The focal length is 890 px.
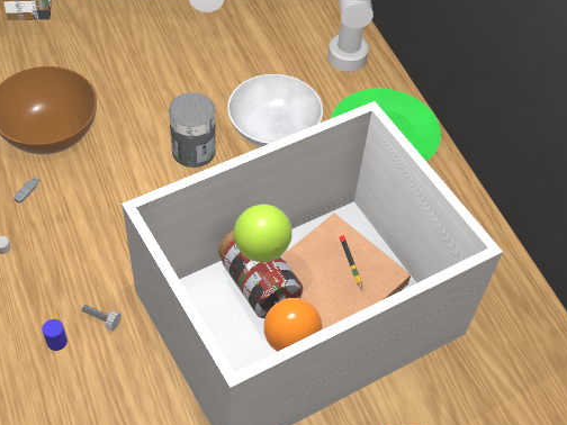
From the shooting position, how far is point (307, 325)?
1.185 m

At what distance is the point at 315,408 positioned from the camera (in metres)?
1.227

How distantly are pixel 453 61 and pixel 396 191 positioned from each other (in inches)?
16.79

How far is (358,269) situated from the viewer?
1.349 metres

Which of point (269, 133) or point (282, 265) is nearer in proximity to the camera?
point (282, 265)

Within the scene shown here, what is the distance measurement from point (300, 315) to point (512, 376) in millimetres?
342

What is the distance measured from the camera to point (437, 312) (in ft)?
3.909

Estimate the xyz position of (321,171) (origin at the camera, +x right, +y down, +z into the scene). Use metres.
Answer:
(0.057, -0.062, 1.339)

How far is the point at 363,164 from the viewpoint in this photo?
137.9 cm

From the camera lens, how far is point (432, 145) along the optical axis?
1.531m

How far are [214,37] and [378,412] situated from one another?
0.795 m

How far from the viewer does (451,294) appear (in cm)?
116.9

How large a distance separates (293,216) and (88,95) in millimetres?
419

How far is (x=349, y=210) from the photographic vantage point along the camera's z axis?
1451mm

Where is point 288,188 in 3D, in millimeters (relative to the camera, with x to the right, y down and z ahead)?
(8, -36, 1326)
